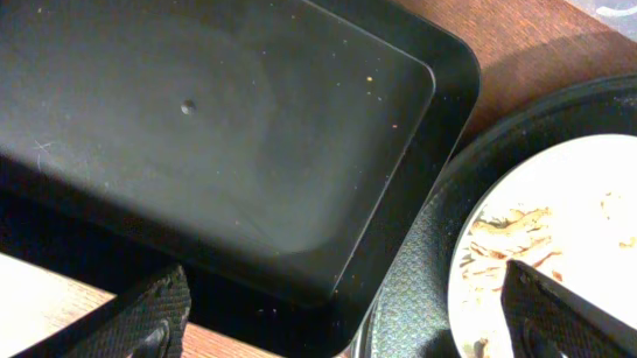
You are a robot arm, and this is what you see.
[INFO] the round white plate at (618, 199) L-R distance from jaws: right by 177 mm
[INFO] fingertip advance needed to reach the black tray at (222, 111): 133 mm
[INFO] the black tray at (222, 111) left or right of hand: left
